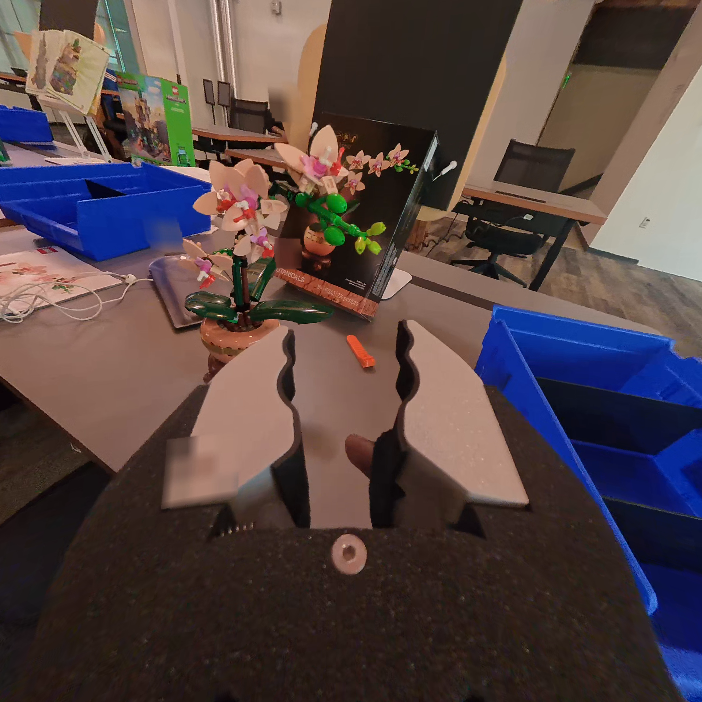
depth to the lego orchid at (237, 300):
30.1cm.
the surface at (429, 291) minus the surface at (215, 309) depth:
33.6cm.
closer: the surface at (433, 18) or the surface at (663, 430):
The surface at (663, 430).
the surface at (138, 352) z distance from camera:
35.9cm.
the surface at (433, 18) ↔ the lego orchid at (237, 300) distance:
48.4cm.
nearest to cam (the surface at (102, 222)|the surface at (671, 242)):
The surface at (102, 222).
